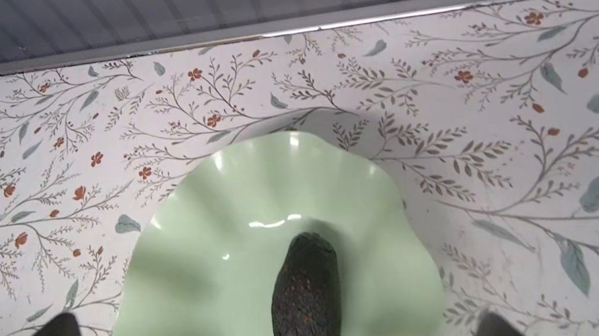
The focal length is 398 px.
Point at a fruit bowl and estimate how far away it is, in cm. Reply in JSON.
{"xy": [199, 317], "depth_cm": 32.0}
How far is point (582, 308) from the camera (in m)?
0.264
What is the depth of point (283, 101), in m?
0.427
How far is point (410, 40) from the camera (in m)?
0.418
